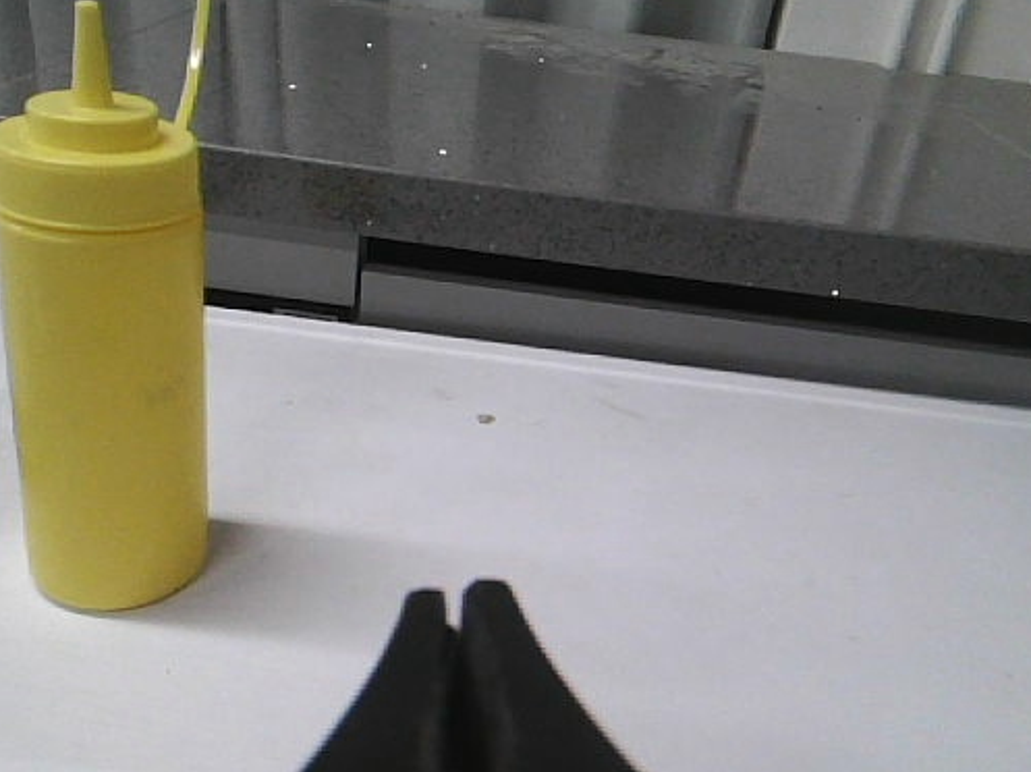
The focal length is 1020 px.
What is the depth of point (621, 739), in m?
0.33
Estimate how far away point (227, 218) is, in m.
0.58
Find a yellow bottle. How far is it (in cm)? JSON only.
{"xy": [96, 210], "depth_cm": 29.3}
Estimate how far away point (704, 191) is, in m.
0.57
